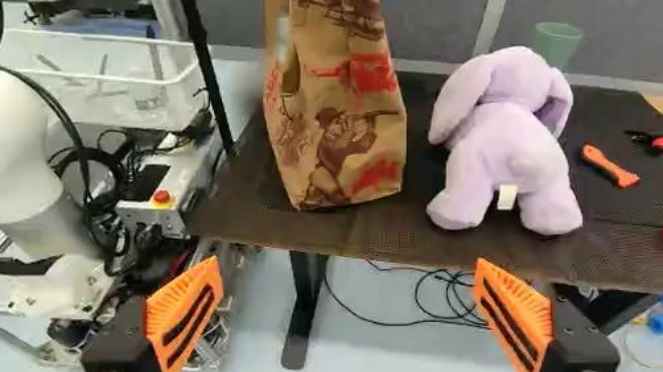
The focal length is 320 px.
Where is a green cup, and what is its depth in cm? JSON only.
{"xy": [558, 42], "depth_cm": 65.3}
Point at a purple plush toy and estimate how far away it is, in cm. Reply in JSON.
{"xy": [507, 144], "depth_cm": 43.0}
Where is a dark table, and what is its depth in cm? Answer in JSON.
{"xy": [375, 227], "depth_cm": 49.7}
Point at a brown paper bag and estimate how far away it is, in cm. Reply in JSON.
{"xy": [338, 90], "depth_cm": 36.3}
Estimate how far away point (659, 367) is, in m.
0.994
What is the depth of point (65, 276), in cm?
56.0
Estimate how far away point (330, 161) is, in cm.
43.1
